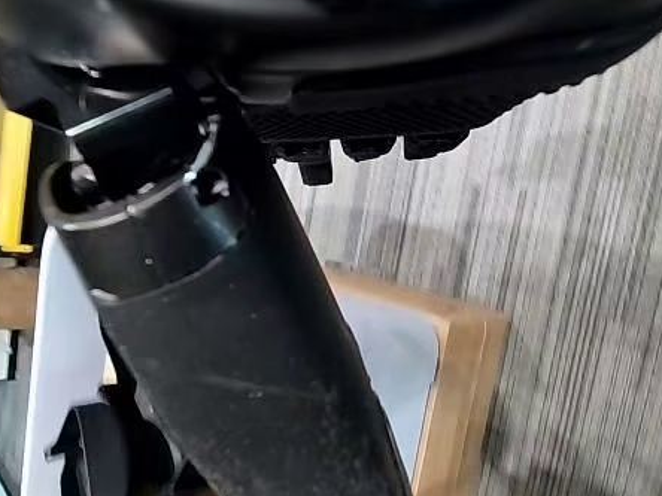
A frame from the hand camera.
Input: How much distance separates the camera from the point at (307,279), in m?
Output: roughly 0.070 metres
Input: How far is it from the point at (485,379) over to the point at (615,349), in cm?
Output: roughly 14.9 centimetres
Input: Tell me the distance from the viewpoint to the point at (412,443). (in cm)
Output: roughly 48.9 centimetres
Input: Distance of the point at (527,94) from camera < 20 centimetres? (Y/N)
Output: Y
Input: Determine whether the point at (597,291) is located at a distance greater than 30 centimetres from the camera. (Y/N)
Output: Y
